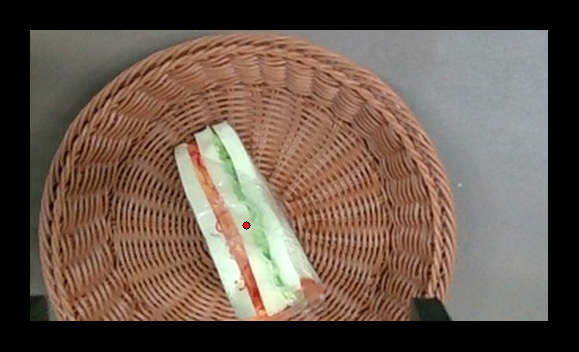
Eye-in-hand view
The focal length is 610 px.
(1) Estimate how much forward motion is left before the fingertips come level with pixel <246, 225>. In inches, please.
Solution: 8.7 in
